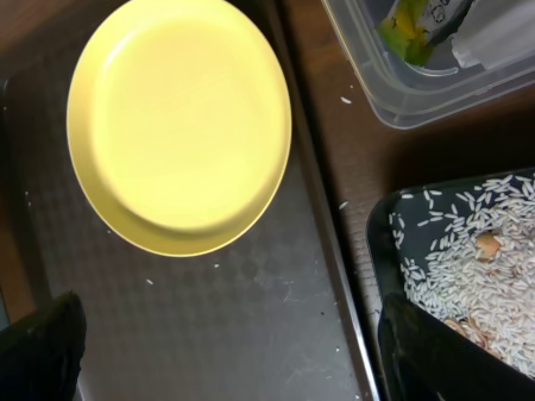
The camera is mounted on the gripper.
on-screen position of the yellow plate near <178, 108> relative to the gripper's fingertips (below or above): above
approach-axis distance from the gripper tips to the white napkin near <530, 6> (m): 0.105
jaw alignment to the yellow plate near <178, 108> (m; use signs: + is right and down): [-0.037, -0.004]
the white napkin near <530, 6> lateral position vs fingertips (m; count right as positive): 0.126
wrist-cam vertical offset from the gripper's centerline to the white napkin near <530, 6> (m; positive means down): -0.073
